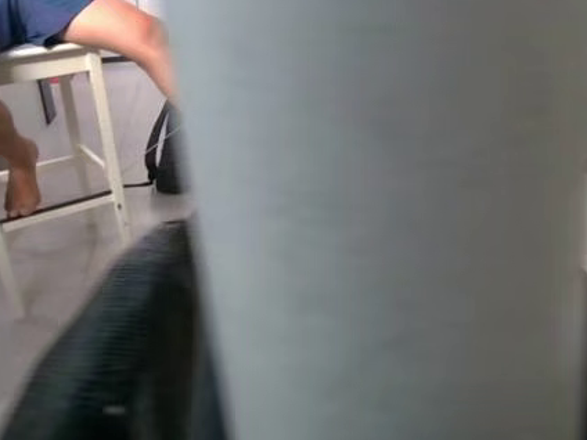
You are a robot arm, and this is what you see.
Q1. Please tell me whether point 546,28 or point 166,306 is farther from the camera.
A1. point 166,306

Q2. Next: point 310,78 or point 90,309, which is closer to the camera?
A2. point 310,78

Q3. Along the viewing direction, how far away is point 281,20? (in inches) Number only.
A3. 1.9

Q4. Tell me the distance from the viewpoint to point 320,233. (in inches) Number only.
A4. 2.1

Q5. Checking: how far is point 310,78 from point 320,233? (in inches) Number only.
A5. 0.6

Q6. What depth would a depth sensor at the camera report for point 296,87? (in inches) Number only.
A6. 1.9

